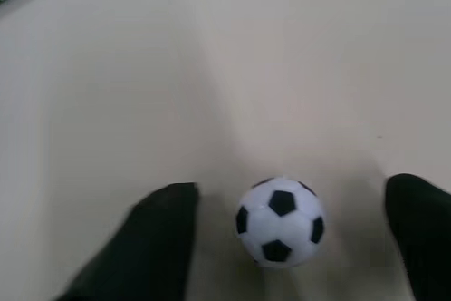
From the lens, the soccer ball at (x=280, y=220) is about three inches away.
